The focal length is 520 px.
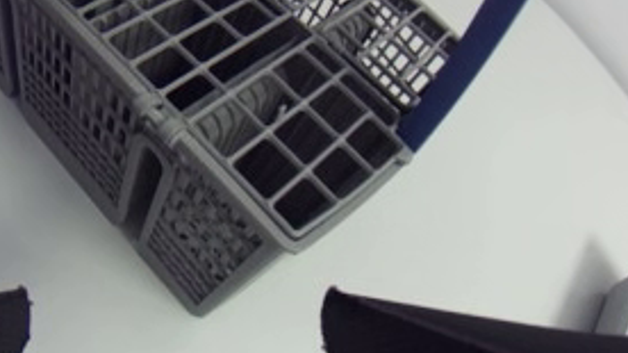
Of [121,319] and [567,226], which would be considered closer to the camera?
[121,319]

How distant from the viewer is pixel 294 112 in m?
0.171

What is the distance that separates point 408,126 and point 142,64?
0.093 m

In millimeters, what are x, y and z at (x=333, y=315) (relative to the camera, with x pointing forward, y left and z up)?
(103, -5, -28)

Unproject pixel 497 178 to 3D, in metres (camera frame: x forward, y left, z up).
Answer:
(0.388, -0.144, -0.002)

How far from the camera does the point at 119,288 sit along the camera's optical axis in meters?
0.235

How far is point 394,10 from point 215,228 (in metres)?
0.129

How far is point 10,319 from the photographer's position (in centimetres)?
8.3

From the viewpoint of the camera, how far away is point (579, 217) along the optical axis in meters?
0.418

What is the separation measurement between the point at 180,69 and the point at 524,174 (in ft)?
1.065

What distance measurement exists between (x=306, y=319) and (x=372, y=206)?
0.087 metres

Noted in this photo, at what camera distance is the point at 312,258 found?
0.288 metres

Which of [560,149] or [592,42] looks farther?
[592,42]

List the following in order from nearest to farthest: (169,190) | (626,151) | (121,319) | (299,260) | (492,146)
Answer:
1. (169,190)
2. (121,319)
3. (299,260)
4. (492,146)
5. (626,151)

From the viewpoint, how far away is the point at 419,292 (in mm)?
309

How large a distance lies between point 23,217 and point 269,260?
0.143 meters

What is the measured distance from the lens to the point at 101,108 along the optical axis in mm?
179

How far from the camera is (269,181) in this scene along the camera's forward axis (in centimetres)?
16.7

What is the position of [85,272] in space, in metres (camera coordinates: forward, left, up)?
(0.230, 0.109, -0.047)

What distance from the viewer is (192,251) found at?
0.655ft

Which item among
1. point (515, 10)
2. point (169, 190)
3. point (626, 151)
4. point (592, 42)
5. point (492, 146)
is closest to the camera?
point (515, 10)

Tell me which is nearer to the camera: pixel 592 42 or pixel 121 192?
pixel 121 192

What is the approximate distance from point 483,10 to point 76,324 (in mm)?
213
